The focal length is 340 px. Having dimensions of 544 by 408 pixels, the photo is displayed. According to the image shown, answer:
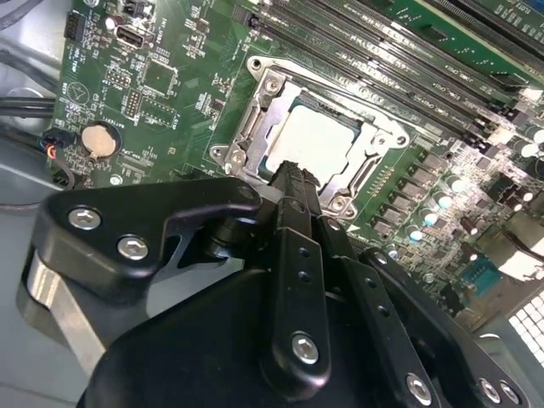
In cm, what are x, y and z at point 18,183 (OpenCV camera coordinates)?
(-15.2, -1.2, 20.1)

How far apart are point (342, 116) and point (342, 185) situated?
0.043 meters

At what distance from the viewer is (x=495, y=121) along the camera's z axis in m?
0.178

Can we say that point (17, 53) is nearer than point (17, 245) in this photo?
No

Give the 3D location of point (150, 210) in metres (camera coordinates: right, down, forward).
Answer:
(-0.029, 0.002, 0.081)

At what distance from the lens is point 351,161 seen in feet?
0.651

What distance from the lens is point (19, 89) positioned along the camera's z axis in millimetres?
206

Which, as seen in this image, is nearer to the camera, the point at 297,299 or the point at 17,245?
the point at 297,299

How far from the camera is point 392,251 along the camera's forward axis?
0.229 metres

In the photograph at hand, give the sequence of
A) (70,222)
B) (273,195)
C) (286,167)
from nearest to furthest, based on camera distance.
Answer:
(70,222)
(273,195)
(286,167)

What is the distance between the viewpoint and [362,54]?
174mm

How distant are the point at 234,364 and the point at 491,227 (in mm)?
225

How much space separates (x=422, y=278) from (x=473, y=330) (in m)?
0.047

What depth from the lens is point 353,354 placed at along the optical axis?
0.074 metres

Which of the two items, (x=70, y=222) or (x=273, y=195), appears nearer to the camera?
(x=70, y=222)

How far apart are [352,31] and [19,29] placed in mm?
184

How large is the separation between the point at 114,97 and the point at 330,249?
0.155m

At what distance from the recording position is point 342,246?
0.369 ft

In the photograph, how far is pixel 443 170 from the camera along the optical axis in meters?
0.206

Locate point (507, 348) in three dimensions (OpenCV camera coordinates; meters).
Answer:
(0.147, 0.091, 0.208)

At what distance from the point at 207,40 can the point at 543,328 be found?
0.818 feet

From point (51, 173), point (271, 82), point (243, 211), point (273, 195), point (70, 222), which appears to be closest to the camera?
point (70, 222)

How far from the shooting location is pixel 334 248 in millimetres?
109
